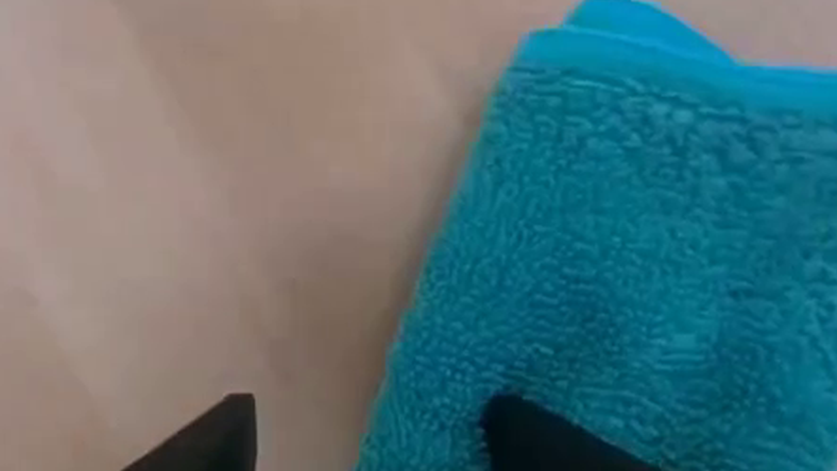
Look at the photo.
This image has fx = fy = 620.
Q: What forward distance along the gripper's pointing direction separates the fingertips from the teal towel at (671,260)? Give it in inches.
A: 0.4 in
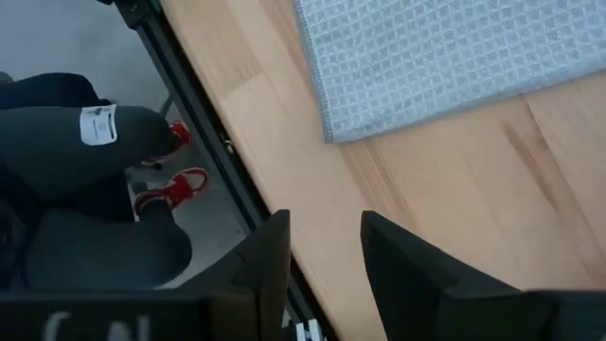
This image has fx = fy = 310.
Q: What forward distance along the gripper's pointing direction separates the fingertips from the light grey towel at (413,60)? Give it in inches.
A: 4.6 in
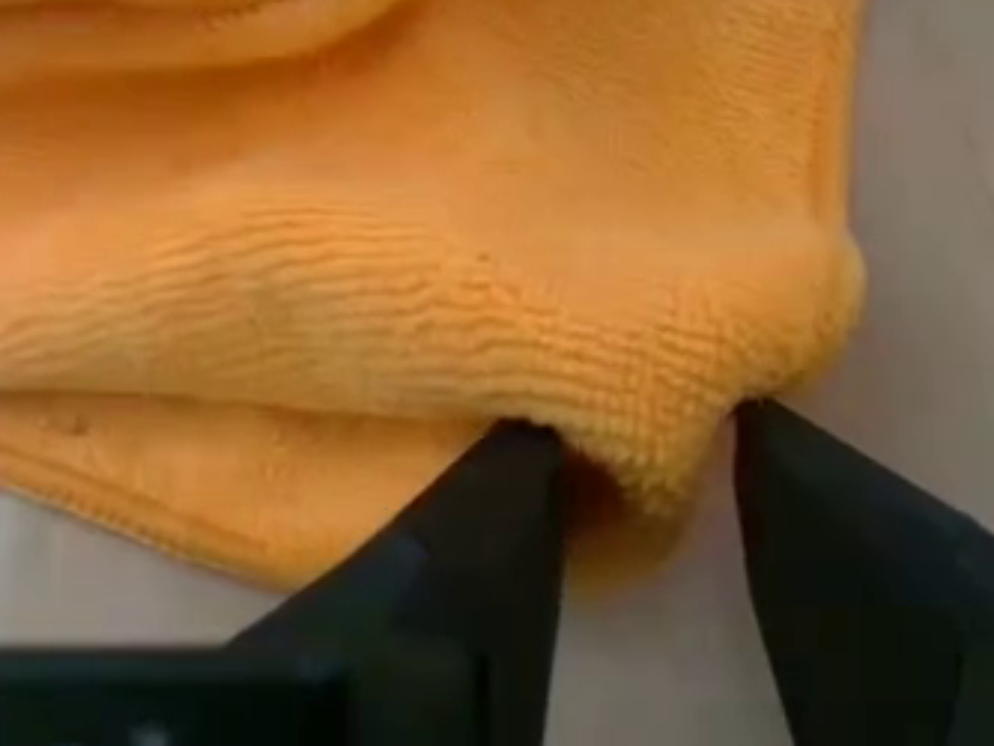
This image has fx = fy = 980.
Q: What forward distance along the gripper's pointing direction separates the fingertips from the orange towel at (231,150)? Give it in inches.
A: 1.6 in
